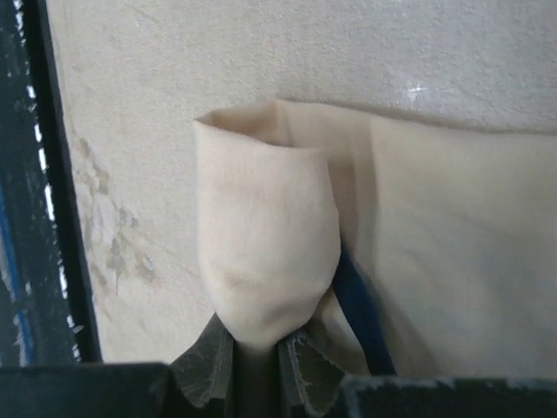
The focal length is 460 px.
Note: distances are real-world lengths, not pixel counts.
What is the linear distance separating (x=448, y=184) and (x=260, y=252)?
0.160 ft

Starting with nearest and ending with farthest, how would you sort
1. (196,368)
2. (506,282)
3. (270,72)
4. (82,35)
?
(196,368)
(506,282)
(270,72)
(82,35)

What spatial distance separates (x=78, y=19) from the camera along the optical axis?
18.8cm

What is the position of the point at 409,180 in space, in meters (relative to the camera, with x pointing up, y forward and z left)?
(0.007, 0.117, -0.033)

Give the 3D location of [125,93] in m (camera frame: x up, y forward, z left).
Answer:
(0.046, 0.180, 0.061)

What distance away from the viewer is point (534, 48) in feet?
0.31

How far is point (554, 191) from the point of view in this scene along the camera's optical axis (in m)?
0.10

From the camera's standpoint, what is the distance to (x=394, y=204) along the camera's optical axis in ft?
0.40

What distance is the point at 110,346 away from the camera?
0.24 meters

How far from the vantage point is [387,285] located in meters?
0.13

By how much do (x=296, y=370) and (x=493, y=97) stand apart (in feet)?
0.24

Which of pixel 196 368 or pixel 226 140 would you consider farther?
pixel 226 140

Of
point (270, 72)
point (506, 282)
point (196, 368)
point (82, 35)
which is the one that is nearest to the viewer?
point (196, 368)

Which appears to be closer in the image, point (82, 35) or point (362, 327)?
point (362, 327)

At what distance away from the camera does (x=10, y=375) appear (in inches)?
1.29

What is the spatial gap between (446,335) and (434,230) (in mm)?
29

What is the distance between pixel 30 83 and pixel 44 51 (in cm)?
1.7

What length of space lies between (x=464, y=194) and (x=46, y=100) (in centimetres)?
20.2

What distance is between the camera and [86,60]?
0.19 meters

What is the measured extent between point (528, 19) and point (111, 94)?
15.3cm

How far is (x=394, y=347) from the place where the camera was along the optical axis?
0.430ft

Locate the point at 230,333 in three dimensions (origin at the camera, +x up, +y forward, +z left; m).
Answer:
(-0.031, 0.111, 0.012)
